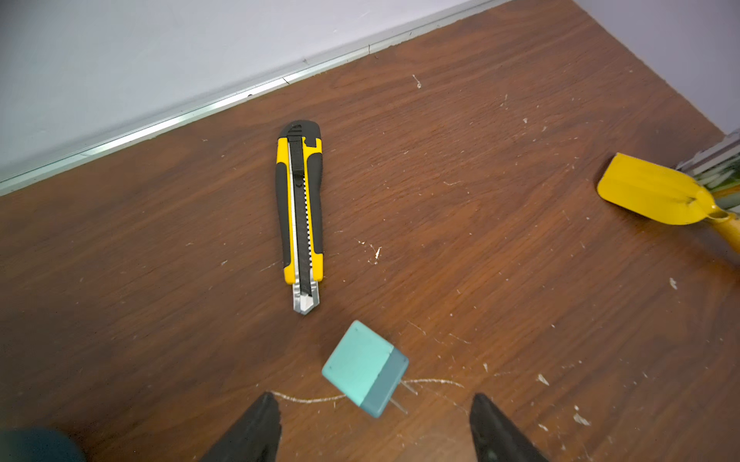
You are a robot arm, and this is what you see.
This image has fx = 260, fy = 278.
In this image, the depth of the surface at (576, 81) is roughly 0.33 m.
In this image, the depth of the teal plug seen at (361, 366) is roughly 0.17 m.
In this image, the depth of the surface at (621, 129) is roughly 0.31 m.
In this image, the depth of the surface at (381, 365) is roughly 0.17 m.
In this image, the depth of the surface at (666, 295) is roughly 0.24 m.
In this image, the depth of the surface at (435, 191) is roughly 0.25 m.
